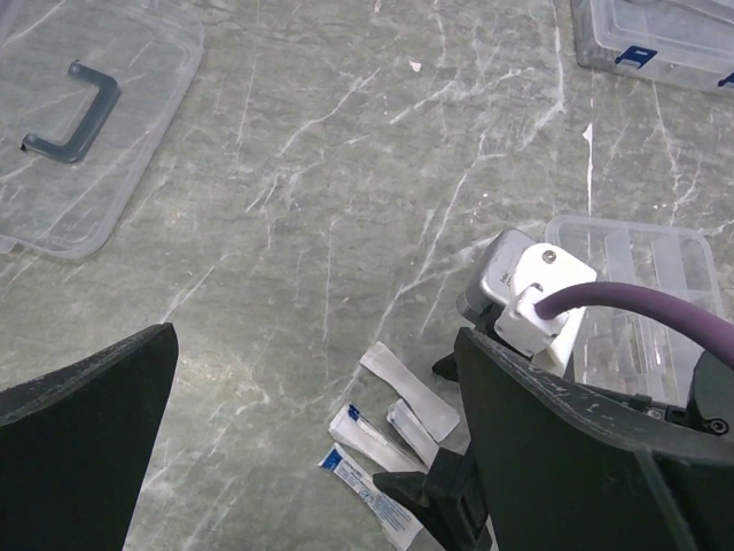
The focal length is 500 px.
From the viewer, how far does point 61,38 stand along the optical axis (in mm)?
374

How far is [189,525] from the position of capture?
0.995ft

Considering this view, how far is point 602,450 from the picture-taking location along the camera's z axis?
0.233ft

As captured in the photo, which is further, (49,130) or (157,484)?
(49,130)

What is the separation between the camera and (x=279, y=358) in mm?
347

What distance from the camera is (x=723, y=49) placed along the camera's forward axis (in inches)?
19.66

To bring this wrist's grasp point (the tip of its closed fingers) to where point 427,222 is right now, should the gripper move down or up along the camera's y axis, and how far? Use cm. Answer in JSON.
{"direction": "up", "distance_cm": 6.2}

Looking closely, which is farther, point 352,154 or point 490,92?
point 490,92

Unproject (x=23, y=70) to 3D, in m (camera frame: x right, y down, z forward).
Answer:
(-0.263, -0.157, 0.359)

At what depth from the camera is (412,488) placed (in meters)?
0.267

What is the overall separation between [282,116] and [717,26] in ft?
1.442

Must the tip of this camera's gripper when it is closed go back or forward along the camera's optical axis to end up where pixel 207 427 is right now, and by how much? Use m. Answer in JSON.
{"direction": "forward", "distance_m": 0.174}

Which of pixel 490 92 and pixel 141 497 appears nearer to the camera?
pixel 141 497

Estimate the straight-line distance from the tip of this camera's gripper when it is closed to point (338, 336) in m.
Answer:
0.216

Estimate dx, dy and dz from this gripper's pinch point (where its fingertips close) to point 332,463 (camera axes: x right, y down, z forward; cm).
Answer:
(-0.8, 10.8, 18.4)

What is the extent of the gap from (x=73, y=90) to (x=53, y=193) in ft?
0.289

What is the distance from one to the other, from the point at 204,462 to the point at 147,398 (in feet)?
0.714

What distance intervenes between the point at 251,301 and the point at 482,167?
0.232 meters

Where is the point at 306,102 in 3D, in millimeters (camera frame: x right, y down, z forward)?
(-51, -145, 415)

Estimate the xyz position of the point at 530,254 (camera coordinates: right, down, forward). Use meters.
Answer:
(0.067, -0.009, 0.210)

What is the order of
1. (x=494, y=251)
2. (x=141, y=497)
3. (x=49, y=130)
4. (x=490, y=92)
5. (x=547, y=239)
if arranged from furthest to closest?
(x=490, y=92), (x=547, y=239), (x=49, y=130), (x=141, y=497), (x=494, y=251)

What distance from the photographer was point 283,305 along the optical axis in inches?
14.14

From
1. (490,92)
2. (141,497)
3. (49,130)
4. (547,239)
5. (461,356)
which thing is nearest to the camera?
(461,356)

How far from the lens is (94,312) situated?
0.324 m

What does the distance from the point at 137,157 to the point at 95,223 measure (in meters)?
0.059

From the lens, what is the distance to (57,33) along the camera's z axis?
0.375 metres

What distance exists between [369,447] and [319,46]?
0.336 m
